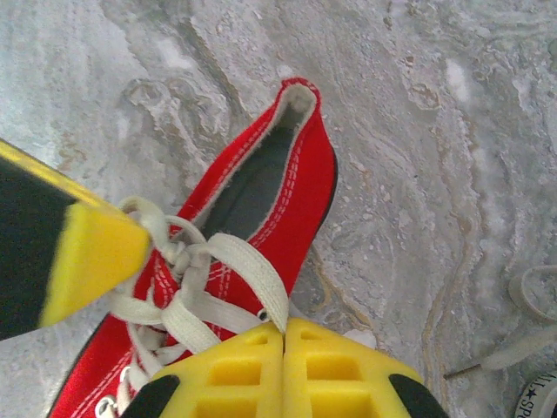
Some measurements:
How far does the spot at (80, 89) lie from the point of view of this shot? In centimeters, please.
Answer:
23.9 centimeters
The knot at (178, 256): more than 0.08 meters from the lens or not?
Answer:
yep
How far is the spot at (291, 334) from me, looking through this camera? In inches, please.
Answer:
3.2 inches
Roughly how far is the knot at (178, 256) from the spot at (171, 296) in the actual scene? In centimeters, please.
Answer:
1.5 centimeters
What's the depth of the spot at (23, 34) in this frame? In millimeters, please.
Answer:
257 millimeters
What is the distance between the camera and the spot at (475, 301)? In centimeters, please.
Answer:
18.2 centimeters
